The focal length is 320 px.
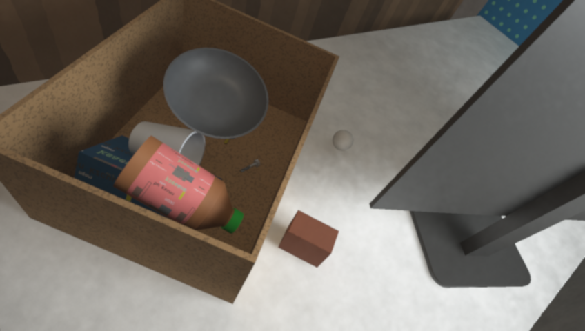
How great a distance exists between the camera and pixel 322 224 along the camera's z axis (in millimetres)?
486

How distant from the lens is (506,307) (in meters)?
0.57

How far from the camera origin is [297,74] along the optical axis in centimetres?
61.4

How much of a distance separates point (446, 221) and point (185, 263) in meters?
0.49

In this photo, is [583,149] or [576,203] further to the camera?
[576,203]

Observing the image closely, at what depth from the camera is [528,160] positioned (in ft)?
1.27

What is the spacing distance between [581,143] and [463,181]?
12.7 cm

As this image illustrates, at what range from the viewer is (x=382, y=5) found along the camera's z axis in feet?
3.68

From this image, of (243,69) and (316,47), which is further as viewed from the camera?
(316,47)

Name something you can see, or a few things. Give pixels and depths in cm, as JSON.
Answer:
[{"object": "box", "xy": [308, 239], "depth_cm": 46.5}, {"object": "ball", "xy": [343, 140], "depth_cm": 64.2}, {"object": "bowl", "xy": [216, 93], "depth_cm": 49.6}, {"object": "bottle", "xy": [178, 188], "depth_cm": 35.1}]

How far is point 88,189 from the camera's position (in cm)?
31.2

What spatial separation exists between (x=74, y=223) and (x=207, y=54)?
0.29 meters

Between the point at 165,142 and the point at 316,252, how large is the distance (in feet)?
0.86

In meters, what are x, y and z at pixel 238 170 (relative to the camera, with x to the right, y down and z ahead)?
(-0.096, 0.009, 0.573)

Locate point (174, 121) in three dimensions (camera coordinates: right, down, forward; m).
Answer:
(-0.218, -0.082, 0.597)

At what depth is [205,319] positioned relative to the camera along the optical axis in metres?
0.43

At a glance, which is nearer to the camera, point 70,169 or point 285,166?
point 70,169

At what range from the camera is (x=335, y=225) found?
22.32 inches
